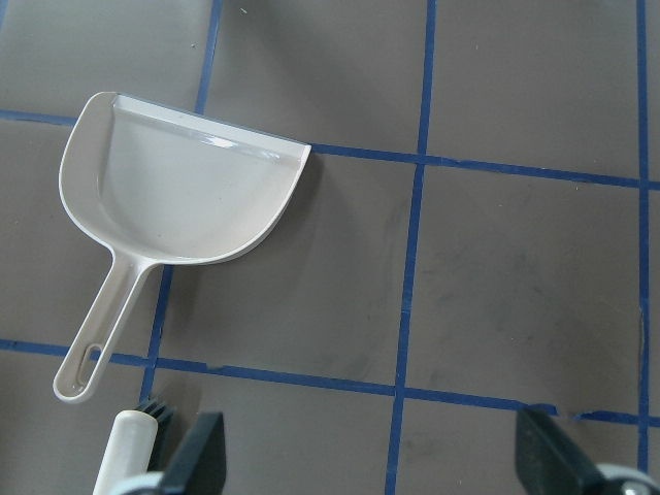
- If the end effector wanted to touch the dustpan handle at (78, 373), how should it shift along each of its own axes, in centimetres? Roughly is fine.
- 23 centimetres left / 7 centimetres down / 24 centimetres forward
